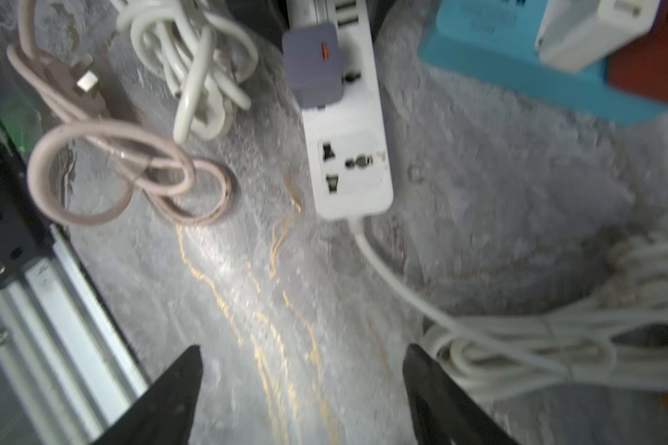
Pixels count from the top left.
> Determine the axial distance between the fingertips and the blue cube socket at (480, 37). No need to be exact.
The forward offset of the blue cube socket at (480, 37) from the gripper's fingertips along the gripper's axis is 13 centimetres.
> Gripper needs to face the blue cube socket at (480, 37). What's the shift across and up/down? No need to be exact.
Centering the claw on the blue cube socket at (480, 37) means moving it 11 centimetres right and 11 centimetres up.
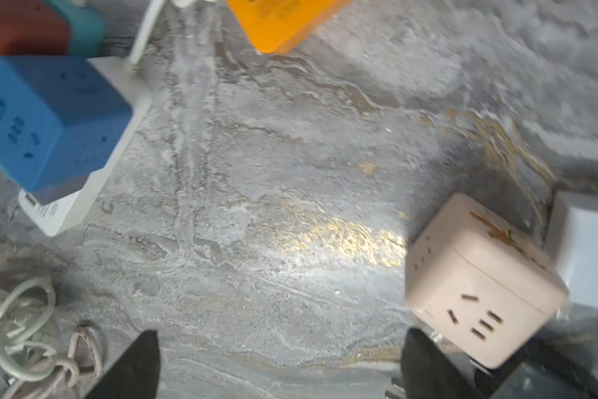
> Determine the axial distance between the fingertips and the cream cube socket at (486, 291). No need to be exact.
The forward offset of the cream cube socket at (486, 291) from the gripper's fingertips along the gripper's axis is 7 centimetres.
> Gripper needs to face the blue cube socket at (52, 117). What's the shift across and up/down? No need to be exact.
Centering the claw on the blue cube socket at (52, 117) means moving it 14 centimetres left and 1 centimetre up.
